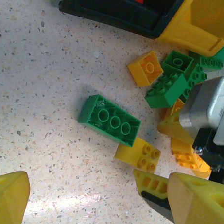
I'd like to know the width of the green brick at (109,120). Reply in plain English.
1.3 inches
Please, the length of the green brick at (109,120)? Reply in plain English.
Around 2.7 inches, longest side.
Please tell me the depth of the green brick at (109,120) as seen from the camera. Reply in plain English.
Maybe 7.6 inches.
